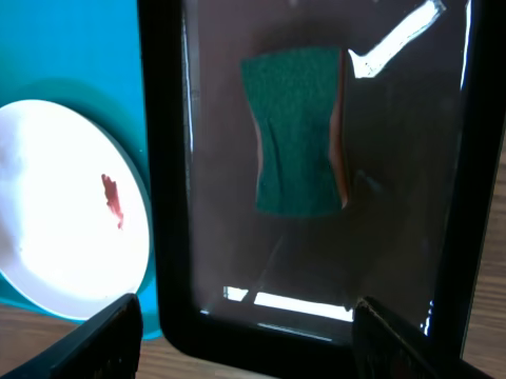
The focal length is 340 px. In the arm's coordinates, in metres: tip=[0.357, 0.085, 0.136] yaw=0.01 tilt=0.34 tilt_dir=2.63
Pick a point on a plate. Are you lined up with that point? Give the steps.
Plate: at (53, 180)
Going straight down, the gripper lands at: (303, 201)
Error right in the image ≈ -0.215 m
Error up in the image ≈ -0.011 m (as if seen from straight overhead; perspective puts the point's pixel above the landing spot)
Image right, in the arm's axes = (cos(yaw), sin(yaw)) = (cos(0.01), sin(0.01)) = (1.000, 0.010)
Image up, in the arm's axes = (-sin(yaw), cos(yaw)) = (-0.010, 1.000)
Move = error right × image right + error up × image up = -0.215 × (1.000, 0.010) + (-0.011) × (-0.010, 1.000) = (-0.215, -0.013) m
New position = tip + move = (0.357, 0.085) + (-0.215, -0.013) = (0.142, 0.072) m
Distance to move = √((-0.215)² + (-0.013)²) = 0.215 m
Lined up (within 0.02 m)? 0.215 ≥ 0.02, so no
